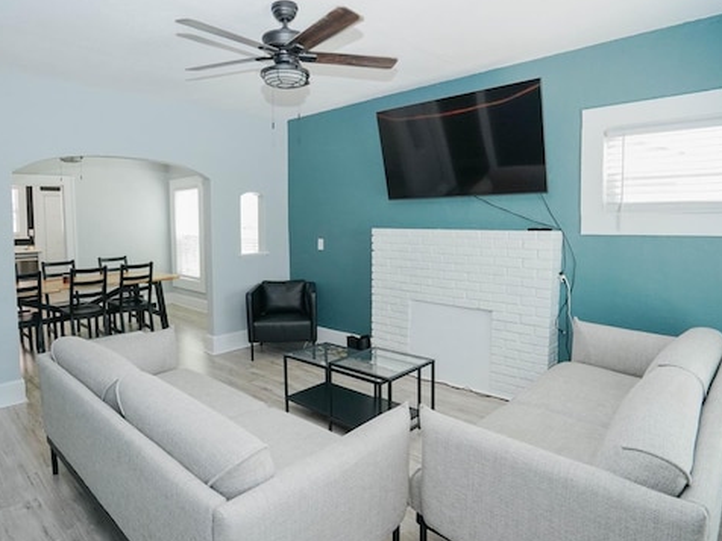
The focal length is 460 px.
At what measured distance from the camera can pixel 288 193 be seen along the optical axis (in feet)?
18.5

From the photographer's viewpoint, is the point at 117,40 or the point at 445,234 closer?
the point at 117,40

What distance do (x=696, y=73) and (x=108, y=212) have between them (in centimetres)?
749

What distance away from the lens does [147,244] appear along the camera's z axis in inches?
303

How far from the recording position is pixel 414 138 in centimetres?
420

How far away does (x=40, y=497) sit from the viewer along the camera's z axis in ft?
7.83

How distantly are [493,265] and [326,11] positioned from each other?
2326 millimetres

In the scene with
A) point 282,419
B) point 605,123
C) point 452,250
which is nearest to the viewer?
point 282,419

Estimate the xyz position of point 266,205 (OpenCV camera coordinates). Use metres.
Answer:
(-1.15, -0.79, 5.45)

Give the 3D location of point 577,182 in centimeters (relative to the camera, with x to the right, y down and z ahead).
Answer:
(159, -66, 357)

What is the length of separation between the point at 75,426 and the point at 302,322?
9.42 feet

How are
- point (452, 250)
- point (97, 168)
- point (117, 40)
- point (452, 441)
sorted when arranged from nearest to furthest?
point (452, 441)
point (117, 40)
point (452, 250)
point (97, 168)

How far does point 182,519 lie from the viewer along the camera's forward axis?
141 cm

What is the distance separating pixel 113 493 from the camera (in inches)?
71.6

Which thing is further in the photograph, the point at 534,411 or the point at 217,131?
the point at 217,131

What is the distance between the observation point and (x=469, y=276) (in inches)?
159

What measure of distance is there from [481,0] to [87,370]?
284 cm

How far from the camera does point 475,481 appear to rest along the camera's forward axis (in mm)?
1749

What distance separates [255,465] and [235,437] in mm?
113

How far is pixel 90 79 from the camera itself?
3636 millimetres

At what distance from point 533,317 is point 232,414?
7.92 feet

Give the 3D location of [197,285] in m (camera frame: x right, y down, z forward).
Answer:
(-2.70, 0.24, 7.41)

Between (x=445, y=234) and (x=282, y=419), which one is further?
(x=445, y=234)
